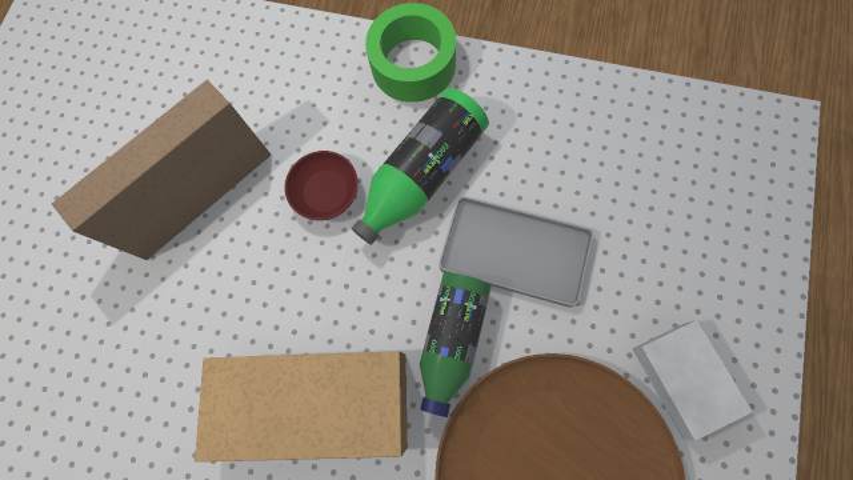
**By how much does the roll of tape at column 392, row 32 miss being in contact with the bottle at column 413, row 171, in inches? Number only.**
0.9

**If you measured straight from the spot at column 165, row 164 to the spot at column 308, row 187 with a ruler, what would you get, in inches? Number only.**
6.4

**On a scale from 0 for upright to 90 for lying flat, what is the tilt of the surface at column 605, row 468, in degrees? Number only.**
90

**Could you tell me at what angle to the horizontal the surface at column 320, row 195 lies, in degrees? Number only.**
0

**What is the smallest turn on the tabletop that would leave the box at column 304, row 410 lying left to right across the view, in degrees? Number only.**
2

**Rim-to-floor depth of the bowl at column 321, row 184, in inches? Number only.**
0.8

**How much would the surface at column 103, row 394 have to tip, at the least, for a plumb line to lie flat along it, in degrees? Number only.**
90

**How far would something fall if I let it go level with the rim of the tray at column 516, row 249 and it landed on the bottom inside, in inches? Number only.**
0.5

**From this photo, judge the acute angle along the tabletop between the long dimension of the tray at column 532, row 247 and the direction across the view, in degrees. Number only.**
16

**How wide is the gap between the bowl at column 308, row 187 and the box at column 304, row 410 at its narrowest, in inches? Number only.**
6.1

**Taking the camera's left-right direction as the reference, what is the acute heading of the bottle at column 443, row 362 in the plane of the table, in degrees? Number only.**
75

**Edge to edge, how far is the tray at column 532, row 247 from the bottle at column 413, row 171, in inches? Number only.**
1.0

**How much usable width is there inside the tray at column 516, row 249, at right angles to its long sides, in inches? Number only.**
3.5

